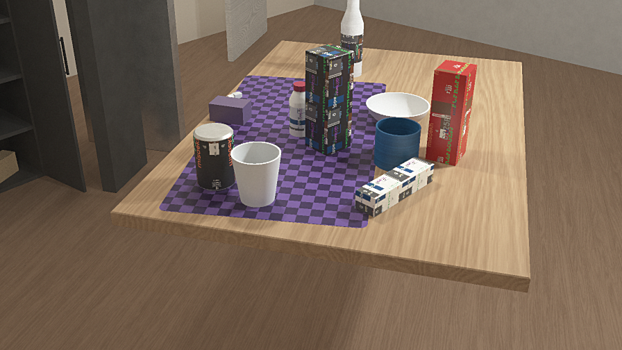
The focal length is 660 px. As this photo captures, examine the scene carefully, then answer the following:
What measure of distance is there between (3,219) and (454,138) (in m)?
2.062

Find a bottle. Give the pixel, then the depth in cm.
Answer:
(297, 110), 142.2 cm

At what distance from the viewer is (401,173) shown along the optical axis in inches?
48.40

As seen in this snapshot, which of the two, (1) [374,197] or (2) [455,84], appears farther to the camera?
(2) [455,84]

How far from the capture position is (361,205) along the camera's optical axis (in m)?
1.180

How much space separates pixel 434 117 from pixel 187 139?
0.528 meters

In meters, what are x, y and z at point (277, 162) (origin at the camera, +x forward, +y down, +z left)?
(1.164, -0.023, 0.059)

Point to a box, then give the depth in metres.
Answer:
(450,111), 1.293 metres

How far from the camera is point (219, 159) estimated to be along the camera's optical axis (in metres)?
1.211

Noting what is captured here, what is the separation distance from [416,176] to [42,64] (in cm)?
195.7

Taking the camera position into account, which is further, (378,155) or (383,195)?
(378,155)

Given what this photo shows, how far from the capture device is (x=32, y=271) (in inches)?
93.70

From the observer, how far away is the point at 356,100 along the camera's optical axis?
5.375 ft

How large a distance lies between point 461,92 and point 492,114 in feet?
1.106

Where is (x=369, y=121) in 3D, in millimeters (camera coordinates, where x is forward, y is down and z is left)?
(1530, -124, -135)

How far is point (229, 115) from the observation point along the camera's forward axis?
4.924 feet

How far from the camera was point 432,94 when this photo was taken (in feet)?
4.252

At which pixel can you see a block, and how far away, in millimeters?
(230, 110), 1494 millimeters

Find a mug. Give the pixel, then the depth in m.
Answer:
[394,145], 1.287 m

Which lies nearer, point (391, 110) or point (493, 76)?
point (391, 110)

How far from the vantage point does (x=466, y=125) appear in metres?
1.344
